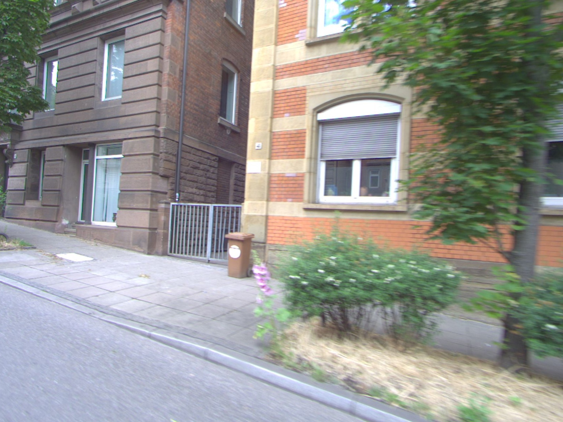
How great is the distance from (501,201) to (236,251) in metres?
5.01

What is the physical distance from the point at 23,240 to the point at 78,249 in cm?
158

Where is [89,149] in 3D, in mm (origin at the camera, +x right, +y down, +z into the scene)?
(-6479, -1973, 11491)

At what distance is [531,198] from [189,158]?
883 centimetres

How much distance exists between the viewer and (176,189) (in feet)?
32.4

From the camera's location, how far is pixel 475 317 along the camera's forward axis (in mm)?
5911

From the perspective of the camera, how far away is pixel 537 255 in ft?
11.1

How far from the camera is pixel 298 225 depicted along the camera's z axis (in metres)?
7.52

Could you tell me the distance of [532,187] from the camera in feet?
11.2

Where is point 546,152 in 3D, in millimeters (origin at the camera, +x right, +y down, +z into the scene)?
(2457, -517, 3332)

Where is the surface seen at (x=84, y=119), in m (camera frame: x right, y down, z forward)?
(-6.25, -2.81, 10.84)

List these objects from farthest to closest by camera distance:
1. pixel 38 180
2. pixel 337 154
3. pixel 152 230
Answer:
pixel 38 180
pixel 152 230
pixel 337 154

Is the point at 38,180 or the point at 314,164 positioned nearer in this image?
the point at 314,164

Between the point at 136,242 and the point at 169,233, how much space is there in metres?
0.88

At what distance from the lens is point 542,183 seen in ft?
10.7

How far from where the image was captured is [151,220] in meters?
9.23

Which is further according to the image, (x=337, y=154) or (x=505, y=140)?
(x=337, y=154)

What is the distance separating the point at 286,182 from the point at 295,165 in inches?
16.0

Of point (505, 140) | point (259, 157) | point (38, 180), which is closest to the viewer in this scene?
point (505, 140)

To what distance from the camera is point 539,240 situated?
3381 millimetres

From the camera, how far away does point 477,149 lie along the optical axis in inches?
132

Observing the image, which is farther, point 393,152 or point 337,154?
point 337,154

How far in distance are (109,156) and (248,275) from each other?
6.23 metres
